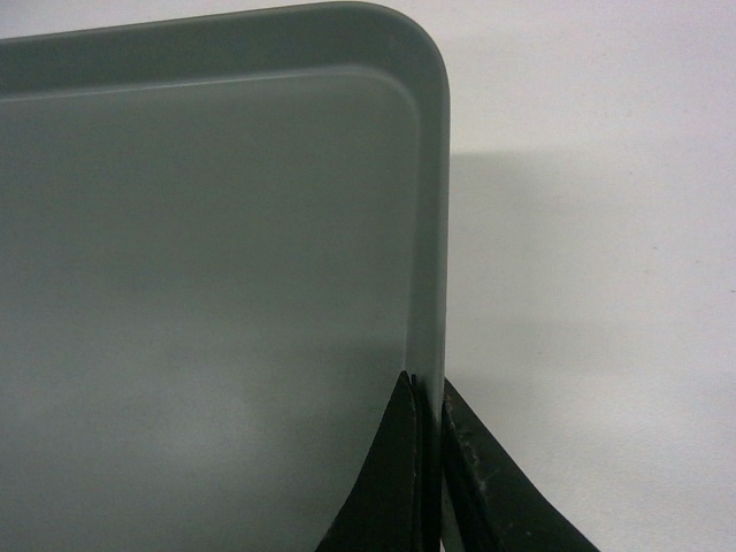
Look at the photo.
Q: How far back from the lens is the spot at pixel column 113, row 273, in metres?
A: 0.130 metres
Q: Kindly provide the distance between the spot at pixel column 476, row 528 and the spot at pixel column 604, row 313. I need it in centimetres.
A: 13.7 centimetres
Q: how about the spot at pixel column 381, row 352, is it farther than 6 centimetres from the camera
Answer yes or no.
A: yes
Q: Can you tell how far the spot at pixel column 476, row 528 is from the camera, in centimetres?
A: 6.7 centimetres
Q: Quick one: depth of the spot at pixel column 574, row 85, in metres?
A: 0.223 metres
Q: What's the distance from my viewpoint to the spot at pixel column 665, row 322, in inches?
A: 6.9 inches
